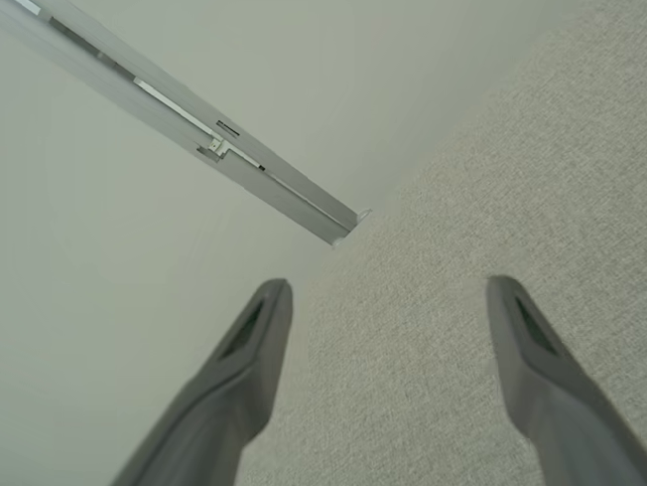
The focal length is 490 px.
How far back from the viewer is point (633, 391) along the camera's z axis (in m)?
0.164

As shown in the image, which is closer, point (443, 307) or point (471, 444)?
point (471, 444)

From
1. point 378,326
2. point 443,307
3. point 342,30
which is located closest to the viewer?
point 443,307

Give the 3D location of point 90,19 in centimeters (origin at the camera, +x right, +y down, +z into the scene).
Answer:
(-29.9, -28.8, 66.1)

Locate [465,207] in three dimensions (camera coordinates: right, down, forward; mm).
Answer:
(92, -23, 311)

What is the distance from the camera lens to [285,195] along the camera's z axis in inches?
31.32

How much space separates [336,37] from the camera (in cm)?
67.2

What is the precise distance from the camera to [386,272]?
1.142ft

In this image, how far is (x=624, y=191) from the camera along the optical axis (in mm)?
212

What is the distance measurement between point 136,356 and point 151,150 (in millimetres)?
423

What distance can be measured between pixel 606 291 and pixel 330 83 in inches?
22.78

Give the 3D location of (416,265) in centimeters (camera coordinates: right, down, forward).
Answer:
(6.1, 1.5, 31.9)

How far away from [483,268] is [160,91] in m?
0.594

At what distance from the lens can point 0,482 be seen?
1.137m

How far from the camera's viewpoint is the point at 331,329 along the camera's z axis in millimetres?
366

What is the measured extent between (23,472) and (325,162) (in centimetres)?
98.4

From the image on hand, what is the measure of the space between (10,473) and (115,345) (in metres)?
0.472

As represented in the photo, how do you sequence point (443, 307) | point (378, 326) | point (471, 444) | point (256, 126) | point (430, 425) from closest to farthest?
point (471, 444)
point (430, 425)
point (443, 307)
point (378, 326)
point (256, 126)

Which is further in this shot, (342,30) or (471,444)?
(342,30)

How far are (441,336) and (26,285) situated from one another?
0.837 metres

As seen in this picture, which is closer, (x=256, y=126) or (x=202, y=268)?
(x=256, y=126)

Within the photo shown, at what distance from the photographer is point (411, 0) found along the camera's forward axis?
646mm

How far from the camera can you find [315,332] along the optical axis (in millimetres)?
386
